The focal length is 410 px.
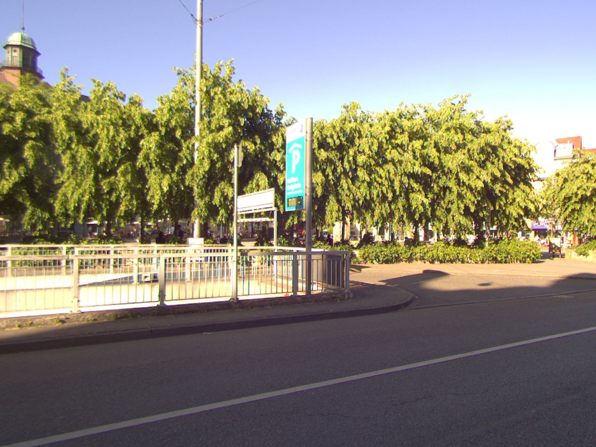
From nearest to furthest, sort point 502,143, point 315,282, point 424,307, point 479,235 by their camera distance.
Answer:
point 424,307, point 315,282, point 502,143, point 479,235

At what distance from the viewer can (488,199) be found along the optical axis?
69.6ft

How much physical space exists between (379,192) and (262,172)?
18.0 feet

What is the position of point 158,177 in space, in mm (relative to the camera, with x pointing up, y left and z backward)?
(1735, 5468, -16530)

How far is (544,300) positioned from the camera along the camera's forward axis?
9.53 metres

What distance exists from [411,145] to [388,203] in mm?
2759

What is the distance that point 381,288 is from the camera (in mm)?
10386

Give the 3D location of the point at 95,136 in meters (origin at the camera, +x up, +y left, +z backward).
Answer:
(3.16, 7.59, -16.08)

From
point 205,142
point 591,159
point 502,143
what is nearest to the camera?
point 205,142

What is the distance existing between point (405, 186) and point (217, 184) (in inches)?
348

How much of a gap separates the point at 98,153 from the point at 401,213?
13.1 m

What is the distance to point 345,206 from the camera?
19.1m

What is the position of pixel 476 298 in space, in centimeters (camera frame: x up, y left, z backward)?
(-184, -454, -1006)

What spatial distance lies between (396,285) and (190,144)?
36.1ft

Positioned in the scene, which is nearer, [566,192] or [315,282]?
[315,282]

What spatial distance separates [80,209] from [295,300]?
11.5 meters

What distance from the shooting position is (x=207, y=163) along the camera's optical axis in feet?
53.3

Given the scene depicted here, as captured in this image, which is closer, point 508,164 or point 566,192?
point 508,164

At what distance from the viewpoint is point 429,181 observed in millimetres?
19671

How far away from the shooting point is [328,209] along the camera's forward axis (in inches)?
717

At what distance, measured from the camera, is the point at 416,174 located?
19.0 meters

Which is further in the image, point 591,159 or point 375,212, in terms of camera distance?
point 591,159

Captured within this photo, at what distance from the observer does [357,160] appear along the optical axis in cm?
1801
